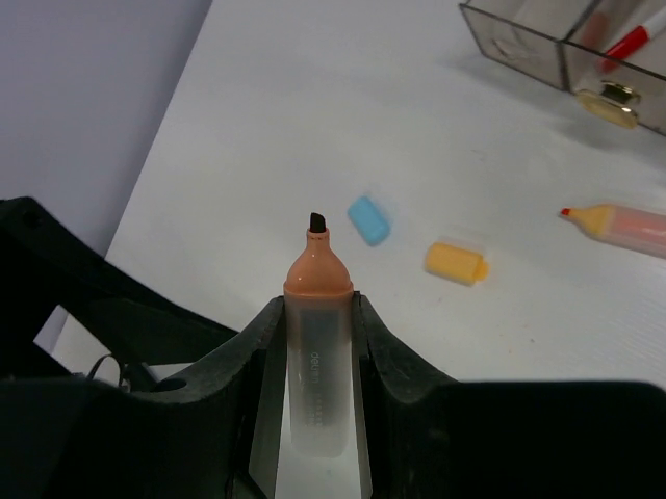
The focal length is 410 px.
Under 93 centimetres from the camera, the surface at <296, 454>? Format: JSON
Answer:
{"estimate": true}
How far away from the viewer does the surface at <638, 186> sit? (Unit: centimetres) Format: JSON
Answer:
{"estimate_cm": 26.9}
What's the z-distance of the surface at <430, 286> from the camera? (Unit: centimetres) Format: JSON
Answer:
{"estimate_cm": 33.5}
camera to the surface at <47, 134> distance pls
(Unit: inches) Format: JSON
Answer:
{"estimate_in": 20.2}
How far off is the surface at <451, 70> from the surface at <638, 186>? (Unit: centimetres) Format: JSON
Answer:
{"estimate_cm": 17.4}
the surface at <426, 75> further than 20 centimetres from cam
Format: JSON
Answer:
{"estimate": true}
